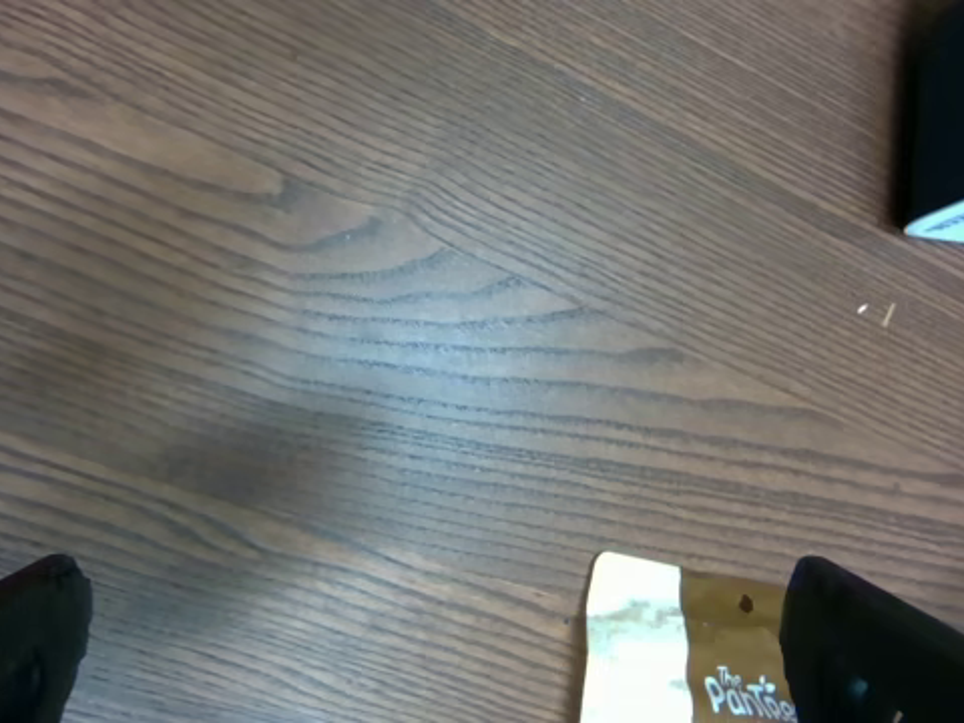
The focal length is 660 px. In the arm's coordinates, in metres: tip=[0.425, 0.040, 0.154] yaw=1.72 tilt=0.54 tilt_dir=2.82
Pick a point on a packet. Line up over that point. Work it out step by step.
Packet: pixel (681, 623)
Where the gripper would land: (315, 455)
Error right in the picture ≈ 0.156 m
Error up in the picture ≈ -0.075 m
Picture right, in the arm's axes = (cos(yaw), sin(yaw)) = (cos(1.72), sin(1.72)) = (-0.149, 0.989)
Picture up, in the arm's axes = (-sin(yaw), cos(yaw)) = (-0.989, -0.149)
Move = error right × picture right + error up × picture up = 0.156 × (-0.149, 0.989) + (-0.075) × (-0.989, -0.149) = (0.051, 0.165) m
Target = tip + move = (0.425, 0.040) + (0.051, 0.165) = (0.476, 0.205) m
Distance to move = √(0.051² + 0.165²) = 0.173 m
Lined up already (within 0.02 m)? 0.173 ≥ 0.02, so no
